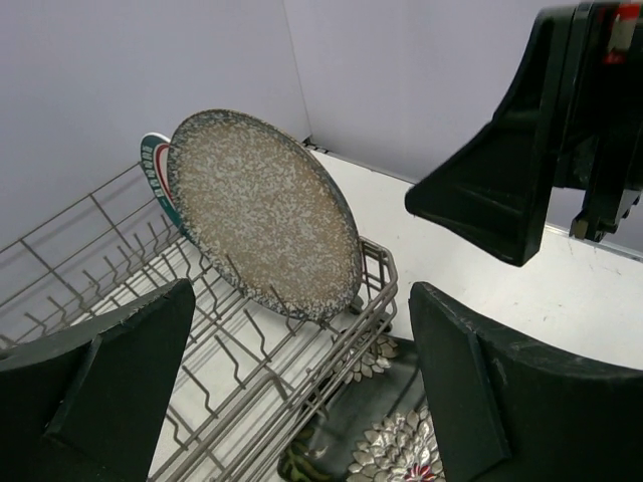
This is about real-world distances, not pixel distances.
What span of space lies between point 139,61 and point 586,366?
2.121ft

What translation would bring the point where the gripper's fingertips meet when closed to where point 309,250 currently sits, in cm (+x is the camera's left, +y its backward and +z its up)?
(-0.1, -29.3, 1.0)

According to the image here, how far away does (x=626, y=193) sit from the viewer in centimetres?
16.6

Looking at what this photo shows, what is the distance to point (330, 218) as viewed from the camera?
1.301 feet

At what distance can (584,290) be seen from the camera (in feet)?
1.664

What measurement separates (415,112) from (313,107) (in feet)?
0.784

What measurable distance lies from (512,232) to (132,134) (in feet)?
1.899

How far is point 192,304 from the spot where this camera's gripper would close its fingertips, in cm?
4.2

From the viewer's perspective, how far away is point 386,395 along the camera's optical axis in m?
0.450

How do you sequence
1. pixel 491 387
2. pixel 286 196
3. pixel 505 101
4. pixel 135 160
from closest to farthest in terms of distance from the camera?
1. pixel 491 387
2. pixel 505 101
3. pixel 286 196
4. pixel 135 160

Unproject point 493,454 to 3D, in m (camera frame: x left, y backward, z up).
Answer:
(-0.036, -0.079, -0.042)

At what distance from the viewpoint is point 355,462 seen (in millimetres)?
408

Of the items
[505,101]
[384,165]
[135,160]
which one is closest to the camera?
[505,101]

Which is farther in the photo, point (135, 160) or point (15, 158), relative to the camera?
point (135, 160)

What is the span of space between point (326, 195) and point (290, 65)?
0.495 metres

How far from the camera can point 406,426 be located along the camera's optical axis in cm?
41.9

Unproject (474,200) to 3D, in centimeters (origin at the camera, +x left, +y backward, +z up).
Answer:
(-7.9, -19.4, 2.2)

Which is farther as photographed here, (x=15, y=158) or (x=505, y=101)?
(x=15, y=158)

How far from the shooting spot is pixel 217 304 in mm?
585

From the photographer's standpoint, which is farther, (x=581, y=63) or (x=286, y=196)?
(x=286, y=196)

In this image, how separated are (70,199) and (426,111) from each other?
571 mm

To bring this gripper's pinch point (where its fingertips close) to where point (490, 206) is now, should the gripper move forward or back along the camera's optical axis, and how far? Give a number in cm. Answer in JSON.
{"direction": "forward", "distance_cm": 3.8}

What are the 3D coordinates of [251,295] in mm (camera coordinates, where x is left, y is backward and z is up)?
(86, -546, -70)

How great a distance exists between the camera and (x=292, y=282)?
494 millimetres

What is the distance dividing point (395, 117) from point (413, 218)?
0.193m

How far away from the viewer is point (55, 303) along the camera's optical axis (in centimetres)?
59.7

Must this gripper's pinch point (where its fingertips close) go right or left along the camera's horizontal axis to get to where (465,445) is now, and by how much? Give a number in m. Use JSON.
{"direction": "right", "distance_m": 0.042}
